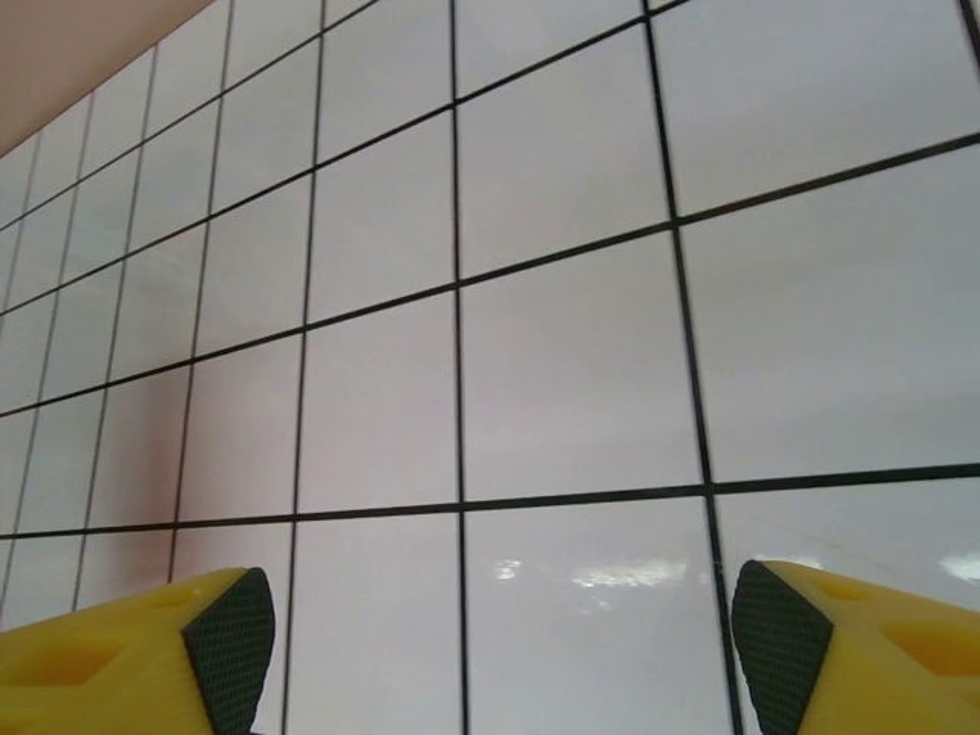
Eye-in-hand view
Give me the depth of the tile at [559, 153]. (Unit: centimeters) Digits only.
26.6
Move the jaws to point at the tile at [559, 153]: how far each way (centimeters)?
2.8 right; 4.0 up
